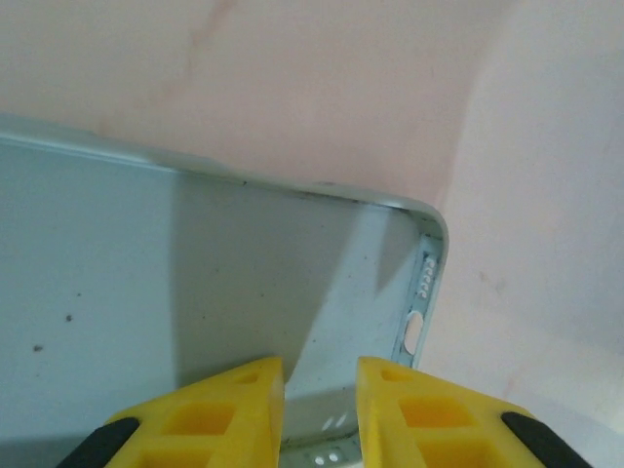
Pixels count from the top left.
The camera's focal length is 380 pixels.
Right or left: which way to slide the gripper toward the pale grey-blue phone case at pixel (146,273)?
My answer: left.
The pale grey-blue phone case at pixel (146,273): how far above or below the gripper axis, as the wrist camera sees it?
Move 0.030 m up.
